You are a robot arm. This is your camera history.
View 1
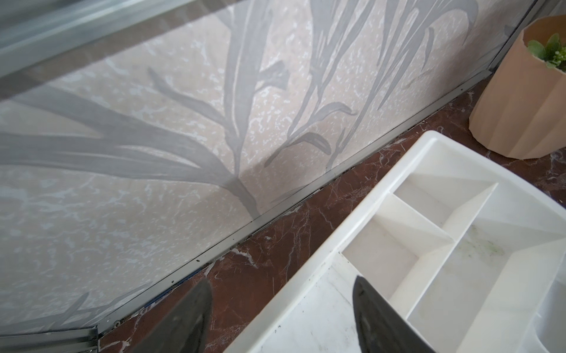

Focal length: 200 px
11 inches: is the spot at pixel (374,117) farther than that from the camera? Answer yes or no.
Yes.

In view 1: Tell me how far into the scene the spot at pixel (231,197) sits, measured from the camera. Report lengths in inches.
14.3

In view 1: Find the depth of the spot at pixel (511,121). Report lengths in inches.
14.9

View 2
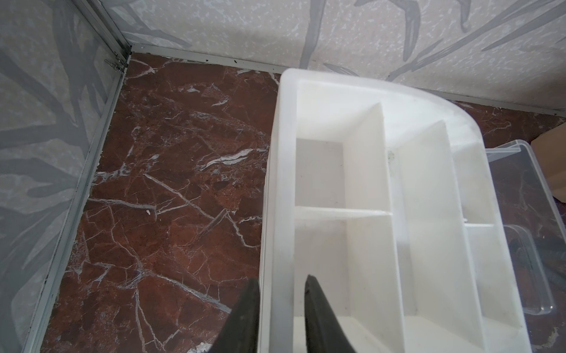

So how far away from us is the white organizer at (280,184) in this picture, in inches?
3.5

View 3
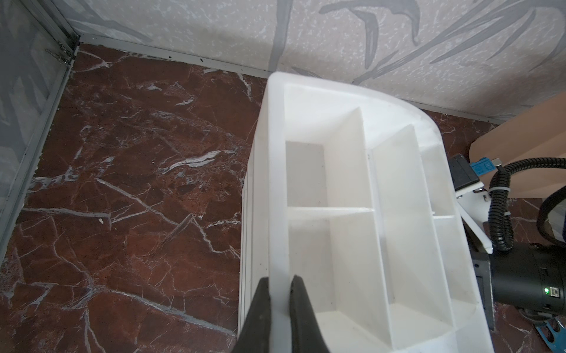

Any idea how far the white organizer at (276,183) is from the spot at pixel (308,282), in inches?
3.5

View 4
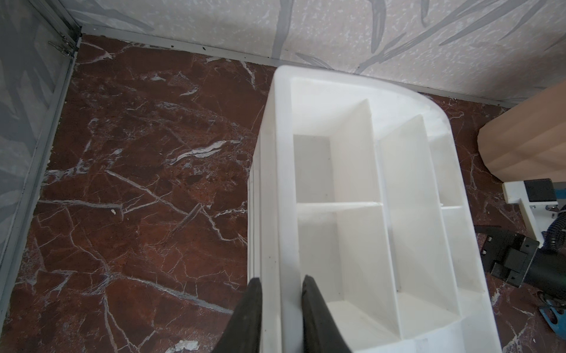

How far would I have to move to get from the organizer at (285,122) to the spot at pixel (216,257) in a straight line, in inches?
11.3

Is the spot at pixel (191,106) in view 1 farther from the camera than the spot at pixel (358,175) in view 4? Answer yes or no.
Yes.

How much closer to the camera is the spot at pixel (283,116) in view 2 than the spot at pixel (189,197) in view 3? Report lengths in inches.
9.1

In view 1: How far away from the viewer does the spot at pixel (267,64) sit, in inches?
9.1

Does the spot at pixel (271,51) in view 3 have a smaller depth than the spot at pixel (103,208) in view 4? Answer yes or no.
No.

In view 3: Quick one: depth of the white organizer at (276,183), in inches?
3.5

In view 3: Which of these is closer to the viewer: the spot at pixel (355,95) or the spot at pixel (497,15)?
spot at pixel (355,95)

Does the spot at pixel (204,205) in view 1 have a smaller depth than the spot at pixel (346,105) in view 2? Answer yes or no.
No.

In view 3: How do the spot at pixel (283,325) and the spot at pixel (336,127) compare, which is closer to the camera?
spot at pixel (283,325)

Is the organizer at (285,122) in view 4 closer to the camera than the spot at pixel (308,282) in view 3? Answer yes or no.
Yes.

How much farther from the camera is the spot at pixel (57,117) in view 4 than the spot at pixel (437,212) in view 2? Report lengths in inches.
7.3

